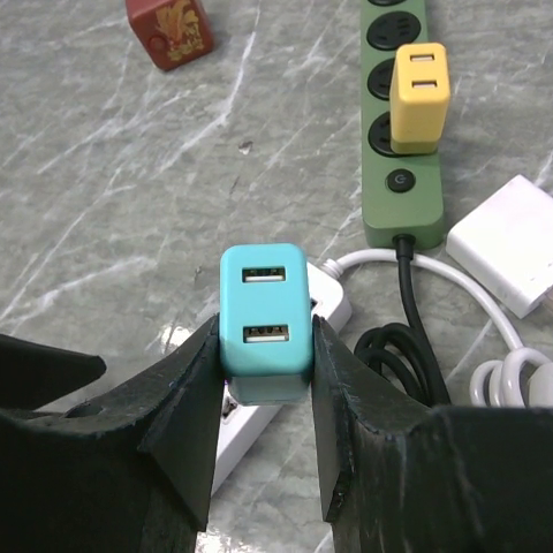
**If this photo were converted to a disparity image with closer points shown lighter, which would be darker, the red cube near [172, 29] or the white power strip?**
the red cube

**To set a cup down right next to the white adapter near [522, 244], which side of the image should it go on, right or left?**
right

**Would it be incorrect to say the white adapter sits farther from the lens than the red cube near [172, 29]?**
yes

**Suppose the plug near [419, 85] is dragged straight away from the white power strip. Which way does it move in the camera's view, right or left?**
right

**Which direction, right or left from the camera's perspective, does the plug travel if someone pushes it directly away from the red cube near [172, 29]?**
right

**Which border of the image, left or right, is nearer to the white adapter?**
right

